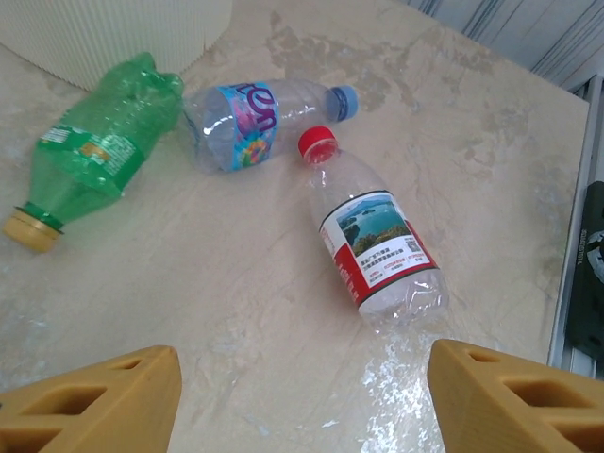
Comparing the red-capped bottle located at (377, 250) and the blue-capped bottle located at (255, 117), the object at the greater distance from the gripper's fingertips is the blue-capped bottle.
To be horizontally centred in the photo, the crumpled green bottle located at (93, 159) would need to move right.
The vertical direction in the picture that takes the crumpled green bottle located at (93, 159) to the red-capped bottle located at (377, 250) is down.
